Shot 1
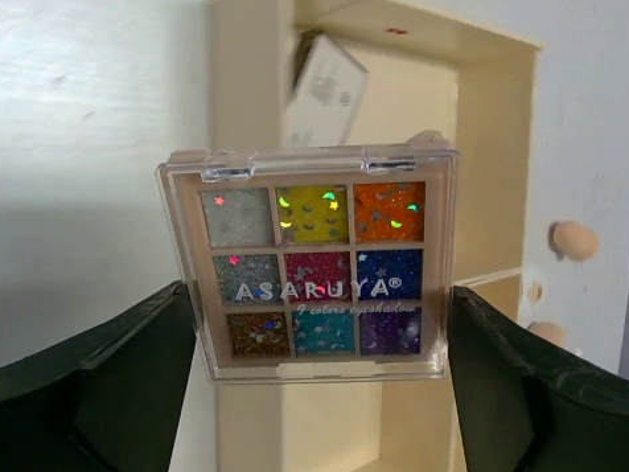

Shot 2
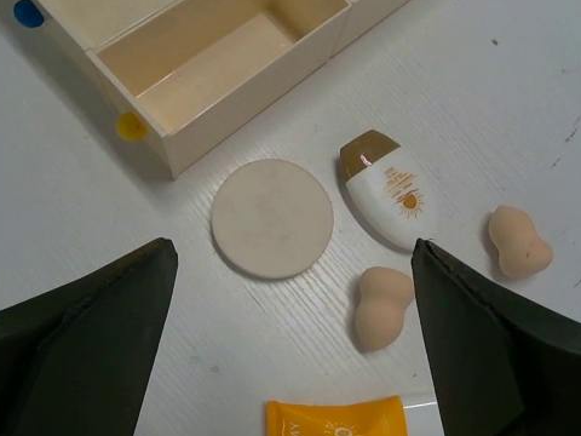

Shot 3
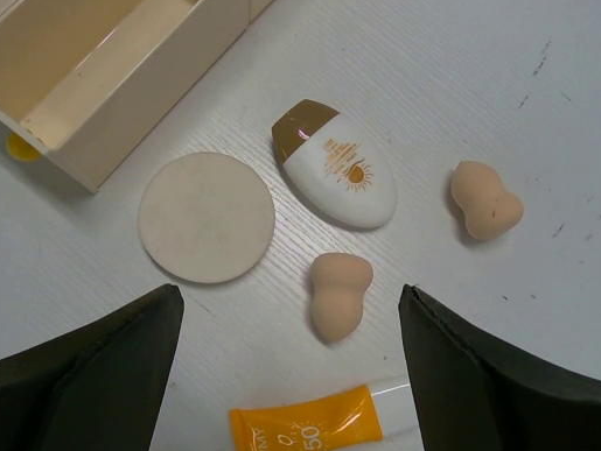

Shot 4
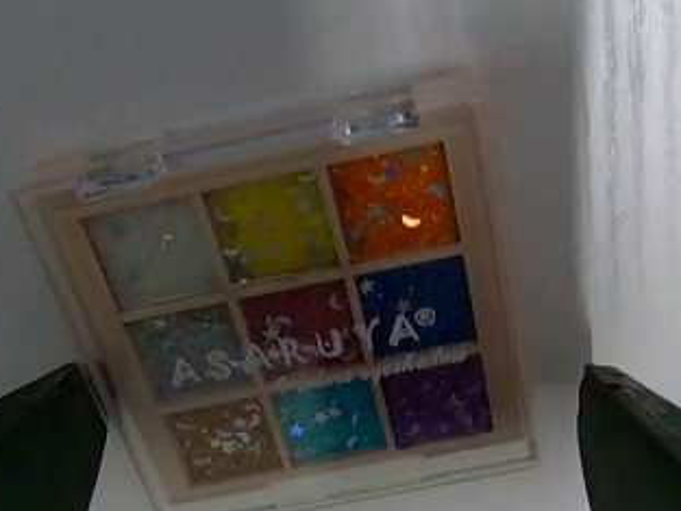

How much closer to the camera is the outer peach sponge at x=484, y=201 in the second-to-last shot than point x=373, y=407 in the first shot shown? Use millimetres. 105mm
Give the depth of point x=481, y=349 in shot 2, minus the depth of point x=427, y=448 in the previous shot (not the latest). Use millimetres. -23mm
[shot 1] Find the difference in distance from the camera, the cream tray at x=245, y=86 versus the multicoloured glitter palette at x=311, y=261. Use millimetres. 126mm
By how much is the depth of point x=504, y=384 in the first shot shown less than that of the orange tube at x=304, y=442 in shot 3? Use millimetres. 172mm
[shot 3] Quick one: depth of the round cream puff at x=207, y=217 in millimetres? 301mm
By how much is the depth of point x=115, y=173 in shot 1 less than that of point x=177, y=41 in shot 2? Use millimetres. 83mm
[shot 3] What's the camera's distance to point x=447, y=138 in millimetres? 343mm
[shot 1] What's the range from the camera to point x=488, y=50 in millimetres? 366mm
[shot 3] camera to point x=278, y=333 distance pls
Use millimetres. 298mm
